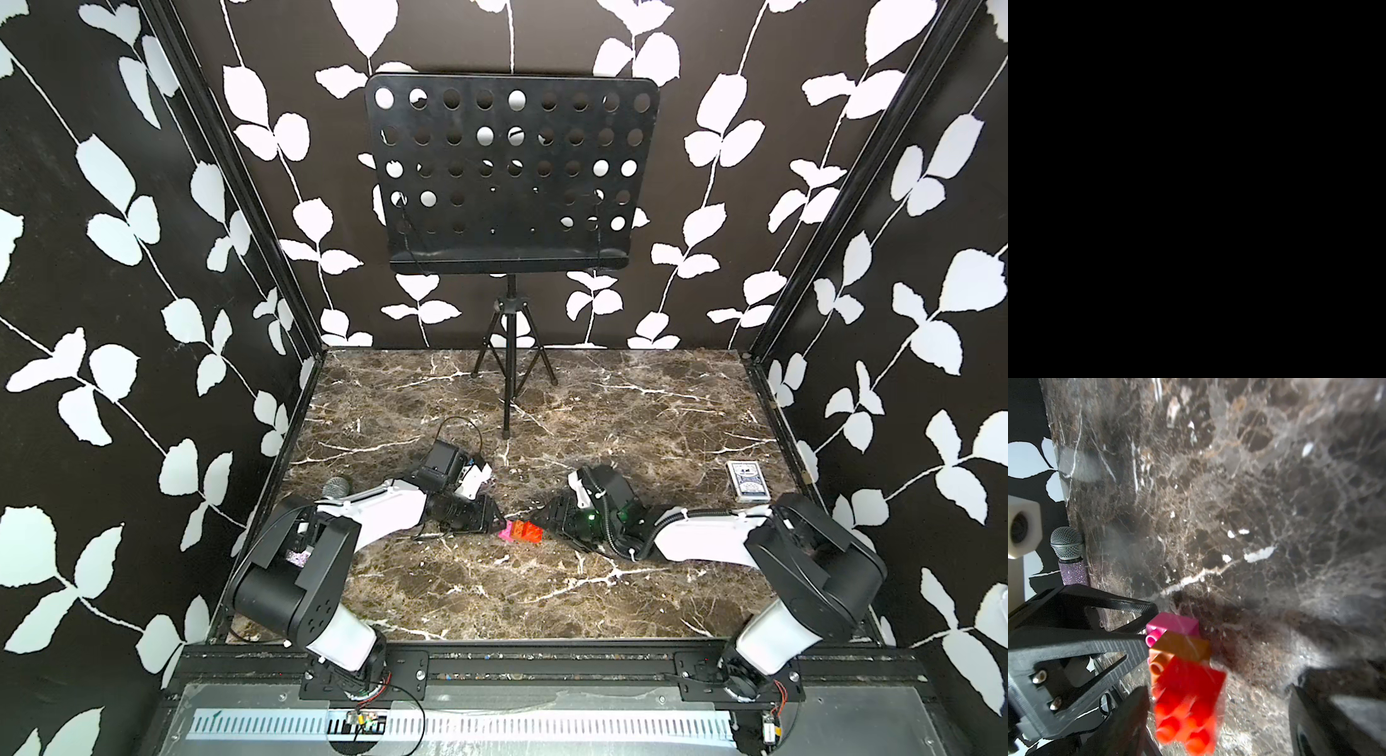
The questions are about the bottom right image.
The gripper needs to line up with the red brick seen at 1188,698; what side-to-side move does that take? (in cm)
1.6 centimetres to the left.
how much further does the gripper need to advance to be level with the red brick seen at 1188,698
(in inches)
0.4 inches more.
